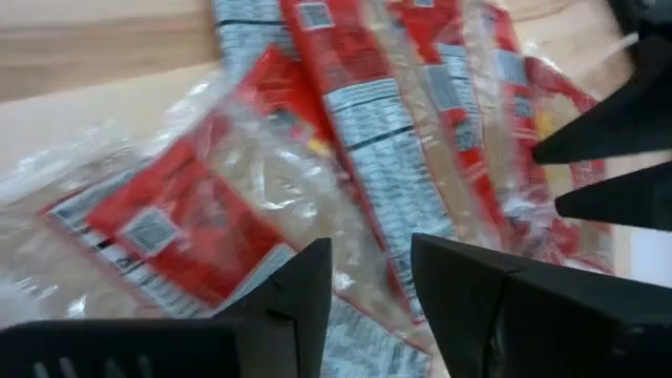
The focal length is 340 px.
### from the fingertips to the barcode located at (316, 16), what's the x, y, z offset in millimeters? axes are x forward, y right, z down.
(47, -20, -101)

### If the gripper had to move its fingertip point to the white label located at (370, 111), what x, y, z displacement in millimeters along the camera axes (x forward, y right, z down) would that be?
(52, 5, -58)

